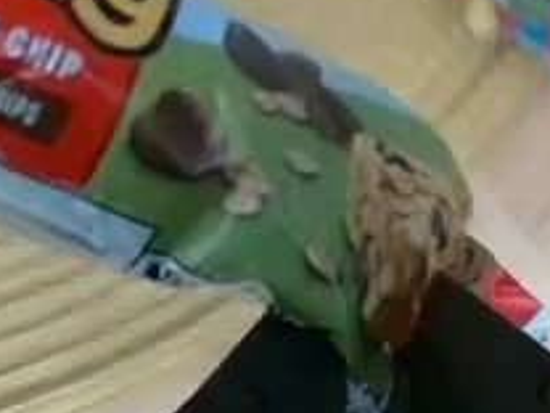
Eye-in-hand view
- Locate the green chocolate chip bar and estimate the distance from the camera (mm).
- (1, 101), 71mm
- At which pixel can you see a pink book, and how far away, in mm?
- I can't find the pink book in this picture.
